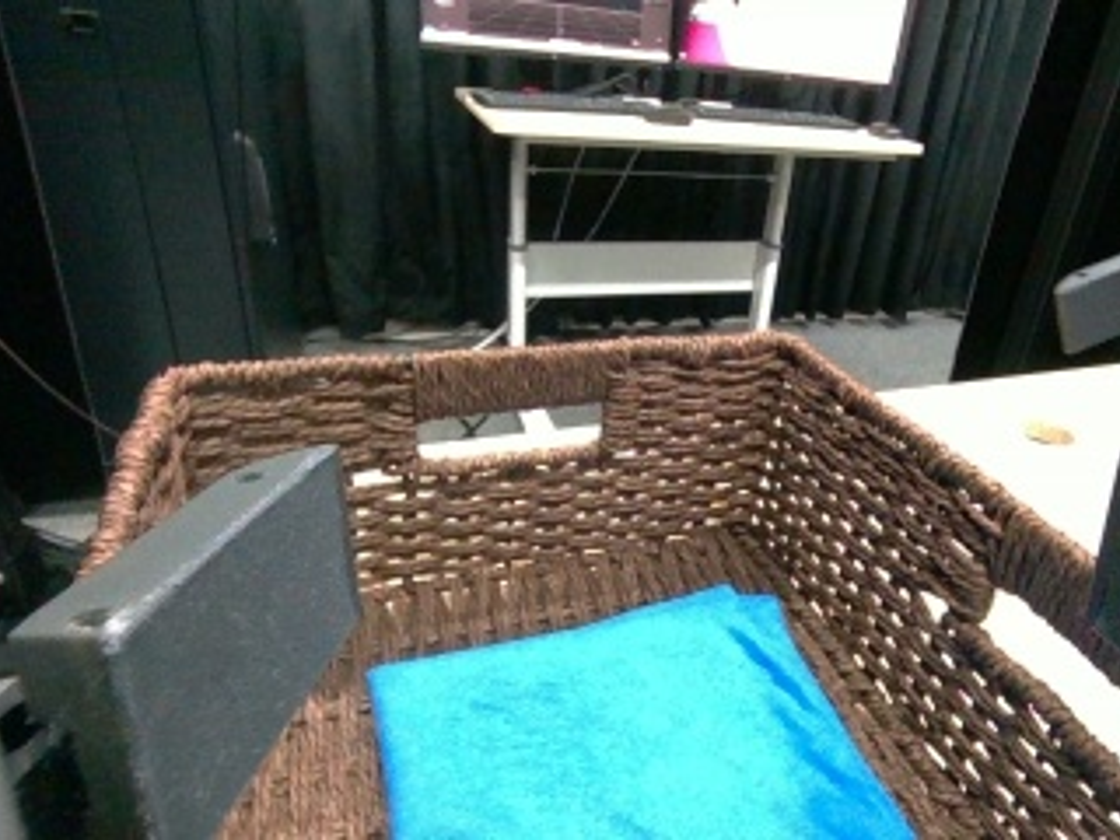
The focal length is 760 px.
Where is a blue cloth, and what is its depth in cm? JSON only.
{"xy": [642, 726], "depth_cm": 27.0}
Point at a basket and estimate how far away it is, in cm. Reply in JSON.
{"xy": [754, 481], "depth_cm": 38.9}
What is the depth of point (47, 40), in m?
1.114
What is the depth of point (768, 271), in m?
2.224
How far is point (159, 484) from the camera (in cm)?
23.1
